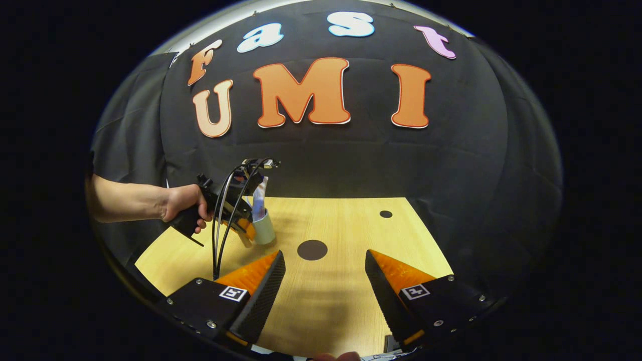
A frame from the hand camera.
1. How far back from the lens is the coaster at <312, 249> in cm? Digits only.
41.2
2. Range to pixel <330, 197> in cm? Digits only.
73.9
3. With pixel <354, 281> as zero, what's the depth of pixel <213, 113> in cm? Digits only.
25.5
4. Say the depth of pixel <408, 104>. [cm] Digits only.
48.0
